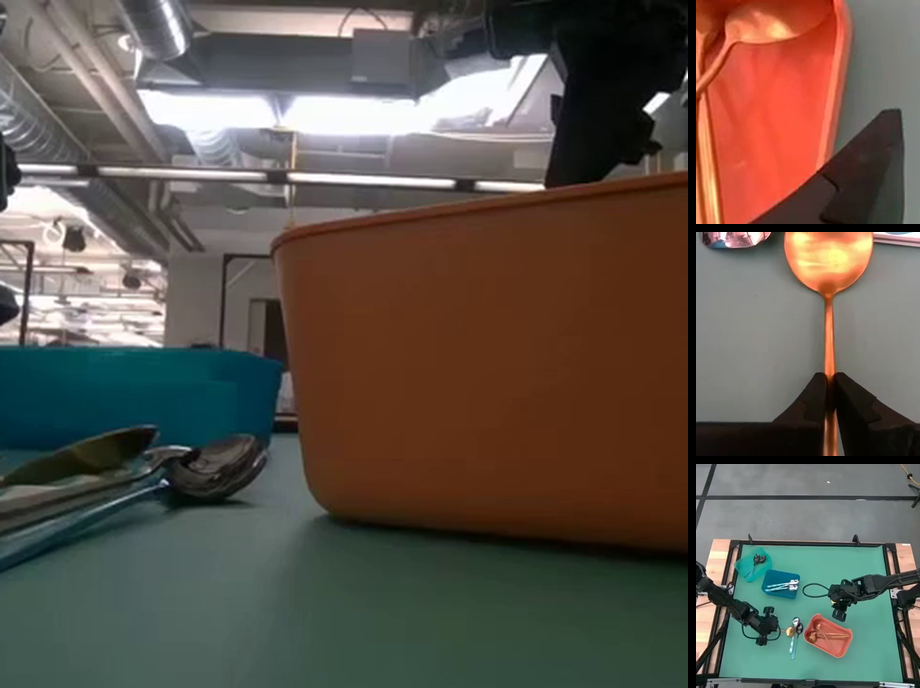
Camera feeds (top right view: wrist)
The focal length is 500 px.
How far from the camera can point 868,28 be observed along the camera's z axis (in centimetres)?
25.3

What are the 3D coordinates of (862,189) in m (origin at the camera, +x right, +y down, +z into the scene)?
(0.008, 0.011, 0.071)

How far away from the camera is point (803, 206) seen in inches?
2.70

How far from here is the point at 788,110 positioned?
0.873 ft

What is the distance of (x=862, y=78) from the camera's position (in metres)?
0.255

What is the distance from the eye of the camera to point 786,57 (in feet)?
0.871

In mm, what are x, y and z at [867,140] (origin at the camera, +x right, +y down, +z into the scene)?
(11, 5, 89)

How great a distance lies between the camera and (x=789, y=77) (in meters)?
0.265

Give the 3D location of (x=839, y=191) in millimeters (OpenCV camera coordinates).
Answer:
(5, 11, 72)

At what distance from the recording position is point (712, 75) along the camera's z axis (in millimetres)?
248

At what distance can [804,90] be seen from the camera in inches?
10.34

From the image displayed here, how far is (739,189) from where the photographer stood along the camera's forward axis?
0.904ft

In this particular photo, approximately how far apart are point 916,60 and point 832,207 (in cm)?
19.0
